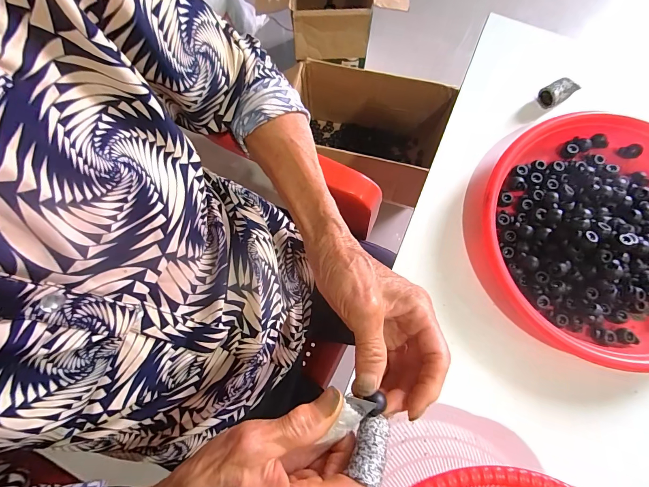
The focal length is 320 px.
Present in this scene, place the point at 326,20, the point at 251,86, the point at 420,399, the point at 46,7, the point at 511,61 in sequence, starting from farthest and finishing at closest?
the point at 326,20 > the point at 511,61 > the point at 251,86 > the point at 420,399 > the point at 46,7

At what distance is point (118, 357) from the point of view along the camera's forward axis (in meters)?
0.24

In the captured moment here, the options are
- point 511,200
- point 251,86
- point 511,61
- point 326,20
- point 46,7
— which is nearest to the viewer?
point 46,7

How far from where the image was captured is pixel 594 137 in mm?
349

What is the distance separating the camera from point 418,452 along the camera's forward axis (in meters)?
0.30

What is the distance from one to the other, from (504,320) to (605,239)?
0.384 ft

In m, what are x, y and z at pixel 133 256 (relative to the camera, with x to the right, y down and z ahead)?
(-0.132, 0.009, 0.220)

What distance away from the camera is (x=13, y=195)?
5.93 inches

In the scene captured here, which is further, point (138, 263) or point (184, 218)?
point (184, 218)

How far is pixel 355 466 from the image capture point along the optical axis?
0.18 meters

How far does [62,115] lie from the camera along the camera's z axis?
0.561ft

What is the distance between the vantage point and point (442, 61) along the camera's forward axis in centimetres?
140.1

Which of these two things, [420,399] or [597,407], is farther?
[597,407]

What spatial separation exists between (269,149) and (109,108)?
139 millimetres

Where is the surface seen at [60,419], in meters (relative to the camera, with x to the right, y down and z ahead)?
(-0.180, 0.120, 0.218)

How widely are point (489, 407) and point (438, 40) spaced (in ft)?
4.95

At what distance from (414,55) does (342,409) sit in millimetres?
1573

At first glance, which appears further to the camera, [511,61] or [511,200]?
[511,61]

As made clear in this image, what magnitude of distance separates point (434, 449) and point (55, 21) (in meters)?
0.41

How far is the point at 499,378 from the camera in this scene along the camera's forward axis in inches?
12.27

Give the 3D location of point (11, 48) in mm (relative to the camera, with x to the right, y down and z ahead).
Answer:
(-142, -88, 145)

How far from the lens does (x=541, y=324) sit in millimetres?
306

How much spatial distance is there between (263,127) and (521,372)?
34.4cm
